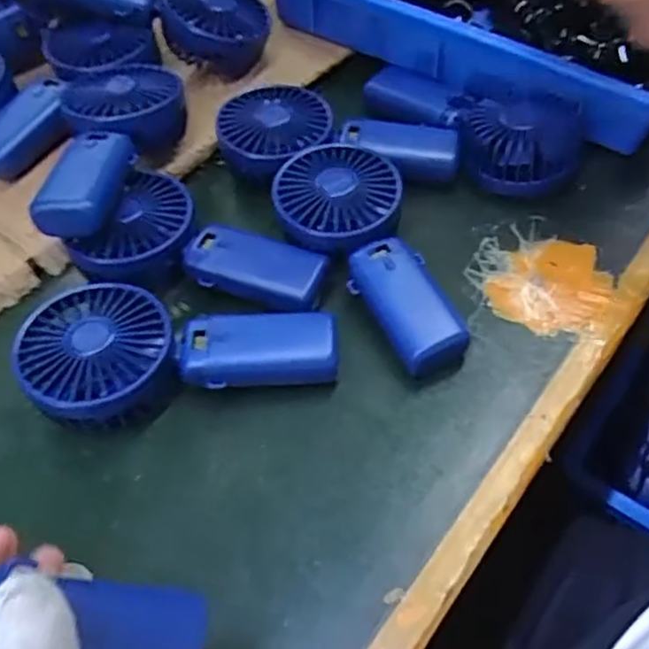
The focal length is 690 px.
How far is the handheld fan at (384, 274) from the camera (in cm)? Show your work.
Edges: (289, 159), (463, 360)
Actual size ≈ 17.8 cm
Apparent size = √((463 - 289)² + (360 - 159)²) = 266 px
Distance = focal length × actual size / apparent size = 690 × 17.8 / 266 = 46.2 cm
